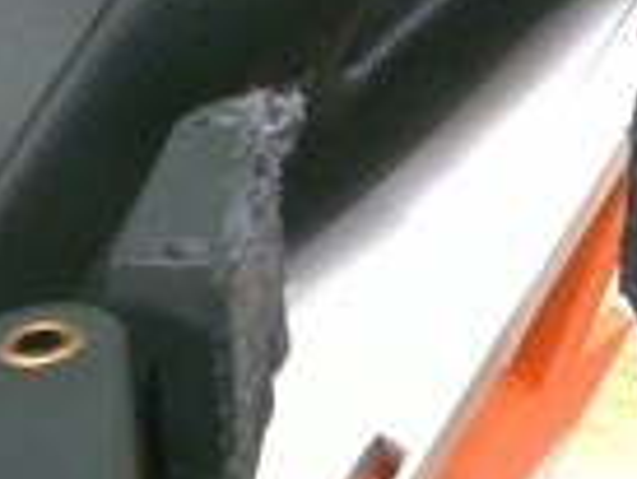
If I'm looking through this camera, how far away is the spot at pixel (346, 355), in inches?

5.3 in.

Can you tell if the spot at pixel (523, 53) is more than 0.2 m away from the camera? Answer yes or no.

No.

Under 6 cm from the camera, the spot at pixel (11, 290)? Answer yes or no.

No.

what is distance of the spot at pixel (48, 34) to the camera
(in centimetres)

14.5 cm.

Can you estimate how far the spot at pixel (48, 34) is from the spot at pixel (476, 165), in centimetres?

6.5 cm.

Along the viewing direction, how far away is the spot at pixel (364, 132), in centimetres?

13.2 cm.

